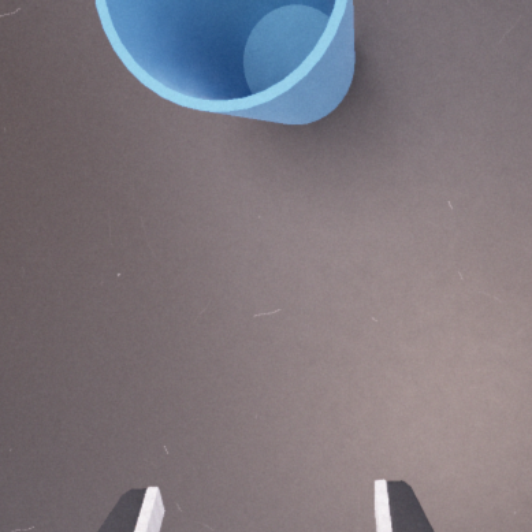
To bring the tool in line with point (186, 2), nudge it left.
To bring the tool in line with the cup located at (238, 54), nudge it left.
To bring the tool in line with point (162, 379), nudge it left.
